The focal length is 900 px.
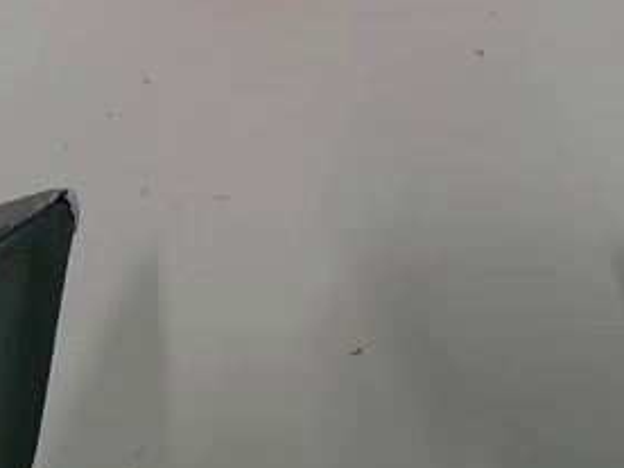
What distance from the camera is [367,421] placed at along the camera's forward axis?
0.129 metres

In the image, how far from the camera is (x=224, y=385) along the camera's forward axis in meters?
0.135

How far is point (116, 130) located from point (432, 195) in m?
0.059

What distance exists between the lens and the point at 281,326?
13.8cm

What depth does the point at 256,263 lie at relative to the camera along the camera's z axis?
144 millimetres

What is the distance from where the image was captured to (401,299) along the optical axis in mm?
137

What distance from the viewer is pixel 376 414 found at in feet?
0.424

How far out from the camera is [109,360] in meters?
0.140

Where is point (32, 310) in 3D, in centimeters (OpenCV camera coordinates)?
(-2.8, 0.8, 9.0)

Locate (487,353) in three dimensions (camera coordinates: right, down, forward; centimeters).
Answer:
(2.5, 1.7, 13.0)

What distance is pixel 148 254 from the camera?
14.8 cm

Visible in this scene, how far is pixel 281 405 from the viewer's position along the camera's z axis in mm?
132

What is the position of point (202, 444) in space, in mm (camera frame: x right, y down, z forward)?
(-16, 30, 131)
